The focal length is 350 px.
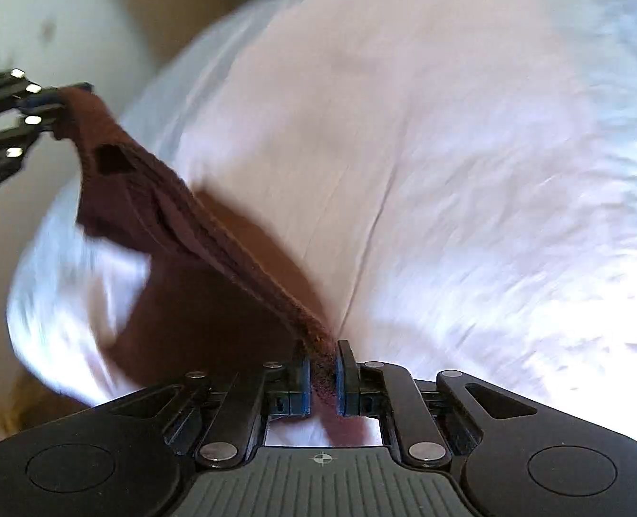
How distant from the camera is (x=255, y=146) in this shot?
0.58 m

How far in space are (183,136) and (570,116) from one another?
0.75 meters

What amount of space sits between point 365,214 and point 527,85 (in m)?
0.41

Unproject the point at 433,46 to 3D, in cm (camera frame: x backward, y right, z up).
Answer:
(-63.8, 24.4, 45.9)

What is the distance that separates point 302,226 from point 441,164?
8.28 inches

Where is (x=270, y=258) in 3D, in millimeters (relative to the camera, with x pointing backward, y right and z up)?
(-436, -59, 1)

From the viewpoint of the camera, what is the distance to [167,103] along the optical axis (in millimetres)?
801

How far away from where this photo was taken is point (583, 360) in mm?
263

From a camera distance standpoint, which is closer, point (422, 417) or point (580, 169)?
point (422, 417)

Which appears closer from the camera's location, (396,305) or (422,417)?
(422,417)

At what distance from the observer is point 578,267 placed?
316 millimetres

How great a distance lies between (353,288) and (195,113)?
0.60 m

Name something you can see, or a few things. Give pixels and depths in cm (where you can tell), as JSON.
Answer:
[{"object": "sheet", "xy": [466, 149], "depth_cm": 46.2}, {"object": "garment", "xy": [190, 220]}]

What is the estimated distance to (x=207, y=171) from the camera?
587mm

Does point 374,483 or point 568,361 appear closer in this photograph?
point 374,483

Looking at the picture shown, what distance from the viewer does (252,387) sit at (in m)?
0.08

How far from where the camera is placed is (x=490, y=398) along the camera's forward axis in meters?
0.08

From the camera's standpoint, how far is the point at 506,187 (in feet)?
1.32
